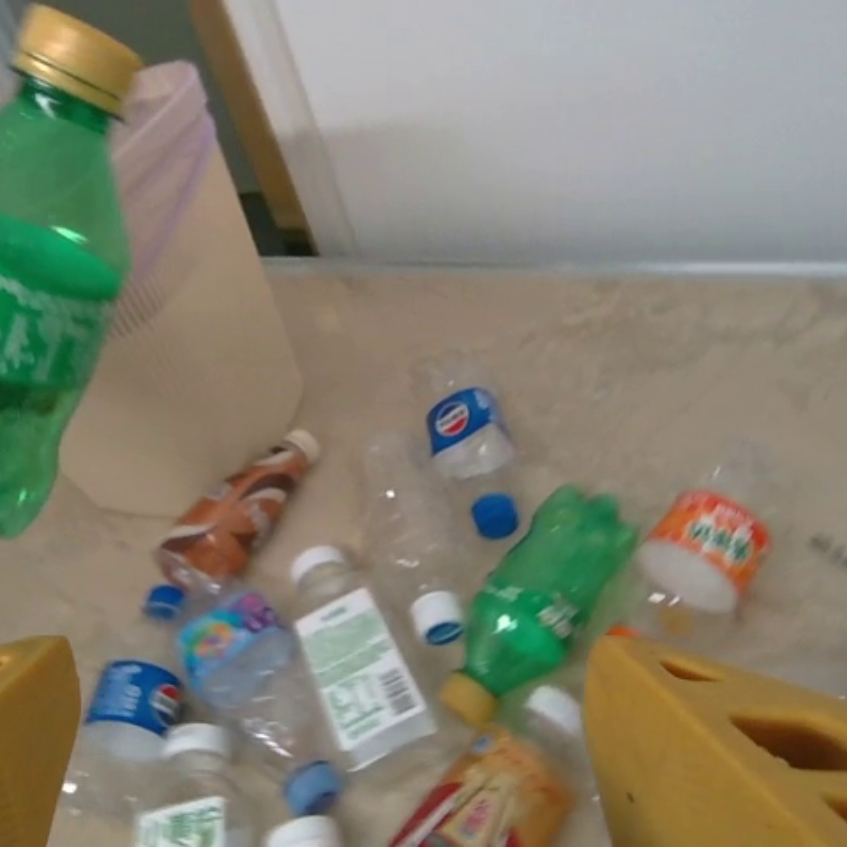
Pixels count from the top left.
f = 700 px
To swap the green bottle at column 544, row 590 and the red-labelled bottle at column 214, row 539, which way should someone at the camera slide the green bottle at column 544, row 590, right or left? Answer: left
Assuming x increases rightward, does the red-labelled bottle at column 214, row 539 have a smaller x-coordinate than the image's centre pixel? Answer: yes
